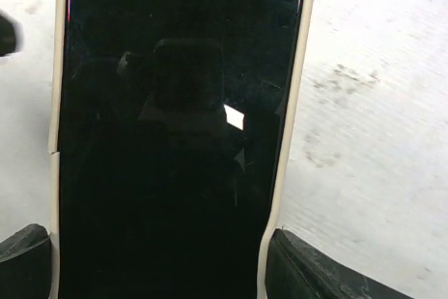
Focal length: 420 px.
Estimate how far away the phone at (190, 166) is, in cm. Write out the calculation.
Physical size ~ 7.4 cm
Opposite edges: (52, 159), (284, 171)
Size in the image = sqrt((284 - 52)**2 + (171 - 159)**2) = 232 px
Depth = focal length * physical size / size in the image = 420 * 7.4 / 232 = 13.4 cm
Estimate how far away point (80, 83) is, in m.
0.127
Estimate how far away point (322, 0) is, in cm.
27.7
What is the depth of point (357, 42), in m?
0.264
